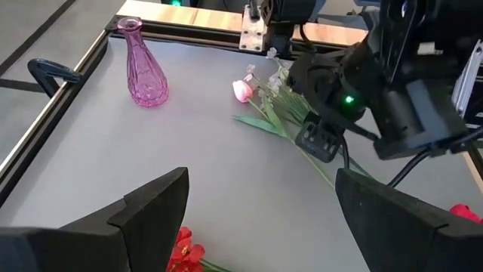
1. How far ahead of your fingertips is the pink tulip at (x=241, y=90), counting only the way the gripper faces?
around 36 centimeters
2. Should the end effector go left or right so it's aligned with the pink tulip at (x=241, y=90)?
left
